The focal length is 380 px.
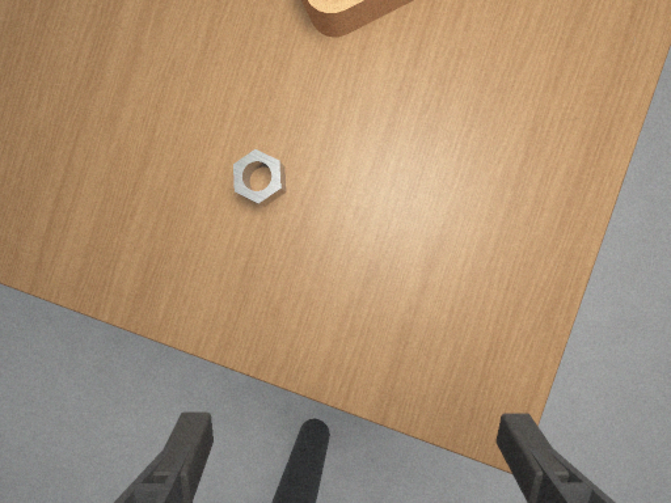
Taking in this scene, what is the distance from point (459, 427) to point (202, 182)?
300 millimetres

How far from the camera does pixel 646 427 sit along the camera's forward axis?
1049 millimetres

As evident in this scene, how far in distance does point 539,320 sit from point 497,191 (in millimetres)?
109

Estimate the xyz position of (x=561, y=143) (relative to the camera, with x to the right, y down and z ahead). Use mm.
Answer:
(183, -87, 310)

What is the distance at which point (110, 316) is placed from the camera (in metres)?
0.34

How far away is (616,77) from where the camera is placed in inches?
12.09

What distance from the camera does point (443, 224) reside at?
31.7cm

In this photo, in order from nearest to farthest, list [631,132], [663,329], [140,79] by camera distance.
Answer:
[631,132], [140,79], [663,329]

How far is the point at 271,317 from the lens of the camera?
0.33 metres

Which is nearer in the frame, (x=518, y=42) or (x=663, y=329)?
(x=518, y=42)

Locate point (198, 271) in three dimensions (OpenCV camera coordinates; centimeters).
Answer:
(-11.9, 1.8, 33.5)

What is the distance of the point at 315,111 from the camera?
12.89 inches

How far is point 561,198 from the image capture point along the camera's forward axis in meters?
0.31

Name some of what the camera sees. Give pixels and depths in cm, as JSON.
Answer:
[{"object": "nut", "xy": [245, 174], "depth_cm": 31.9}]

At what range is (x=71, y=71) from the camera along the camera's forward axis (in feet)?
1.14

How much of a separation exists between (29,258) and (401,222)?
33.5 cm

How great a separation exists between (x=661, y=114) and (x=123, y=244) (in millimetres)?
1346

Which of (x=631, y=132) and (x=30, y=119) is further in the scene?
(x=30, y=119)
